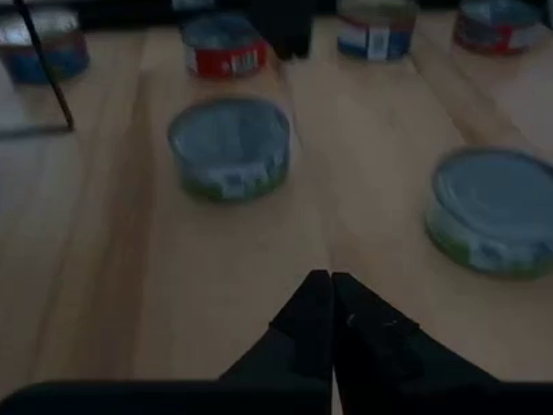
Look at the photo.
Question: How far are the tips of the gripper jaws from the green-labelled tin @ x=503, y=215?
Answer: 17.0 cm.

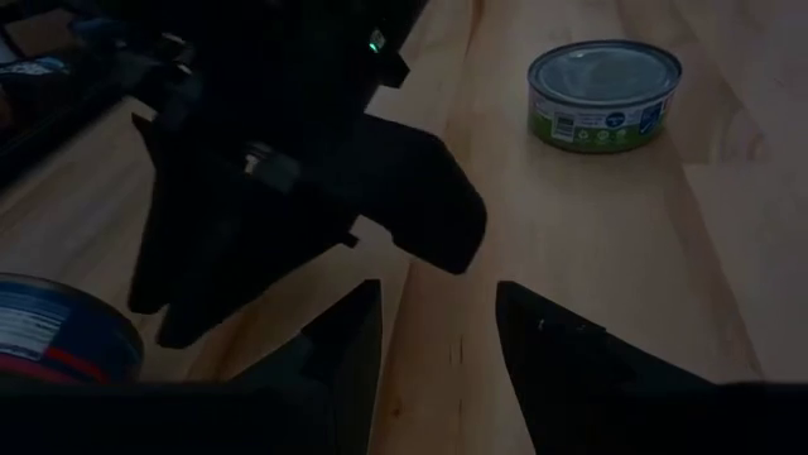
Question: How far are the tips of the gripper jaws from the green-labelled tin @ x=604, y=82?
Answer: 19.5 cm.

